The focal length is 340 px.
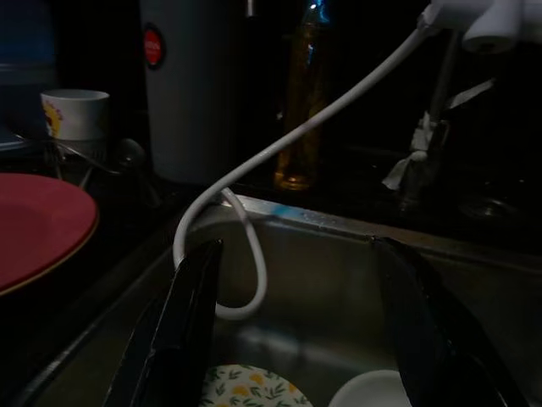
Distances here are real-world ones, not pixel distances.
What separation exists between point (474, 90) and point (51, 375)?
47.2 centimetres

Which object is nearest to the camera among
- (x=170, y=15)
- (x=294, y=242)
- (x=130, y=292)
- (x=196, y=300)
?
(x=196, y=300)

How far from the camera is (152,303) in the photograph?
7.6 centimetres

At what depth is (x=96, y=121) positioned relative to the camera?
47.2 cm

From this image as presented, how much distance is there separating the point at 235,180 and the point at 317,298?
192 mm

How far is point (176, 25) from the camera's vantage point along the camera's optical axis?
13.87 inches

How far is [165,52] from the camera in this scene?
14.40 inches

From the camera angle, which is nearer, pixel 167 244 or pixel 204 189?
pixel 167 244

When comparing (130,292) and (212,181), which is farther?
(212,181)

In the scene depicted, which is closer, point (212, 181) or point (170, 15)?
point (170, 15)

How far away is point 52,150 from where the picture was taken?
18.31 inches

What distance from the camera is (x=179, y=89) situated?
38.1 centimetres

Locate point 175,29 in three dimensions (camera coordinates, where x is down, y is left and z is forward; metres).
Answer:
(-0.174, 0.100, 0.354)

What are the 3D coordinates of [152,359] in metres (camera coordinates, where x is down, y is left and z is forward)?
(0.030, 0.022, 0.062)

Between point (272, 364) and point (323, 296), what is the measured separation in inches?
4.41

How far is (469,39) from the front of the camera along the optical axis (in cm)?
22.6

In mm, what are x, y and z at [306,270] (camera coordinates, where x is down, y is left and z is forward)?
(92, -43, 433)

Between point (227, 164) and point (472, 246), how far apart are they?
1.020 feet

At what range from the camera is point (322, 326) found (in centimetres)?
45.6

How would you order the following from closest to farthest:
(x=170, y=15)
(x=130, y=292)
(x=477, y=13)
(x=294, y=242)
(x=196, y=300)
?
(x=196, y=300), (x=477, y=13), (x=130, y=292), (x=170, y=15), (x=294, y=242)

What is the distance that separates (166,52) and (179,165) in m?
0.128

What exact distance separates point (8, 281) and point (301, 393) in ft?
1.099

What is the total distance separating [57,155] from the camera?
0.460 meters
